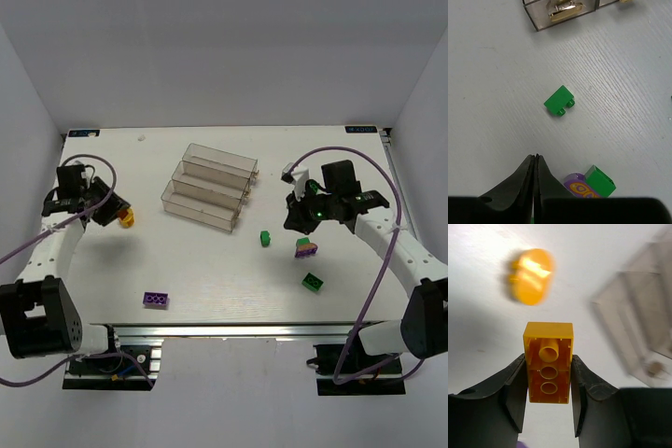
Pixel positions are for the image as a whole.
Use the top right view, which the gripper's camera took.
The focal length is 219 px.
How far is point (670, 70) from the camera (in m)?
0.259
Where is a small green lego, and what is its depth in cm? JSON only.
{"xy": [559, 101], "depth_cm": 25.2}
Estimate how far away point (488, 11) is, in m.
0.291
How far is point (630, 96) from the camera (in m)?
0.269
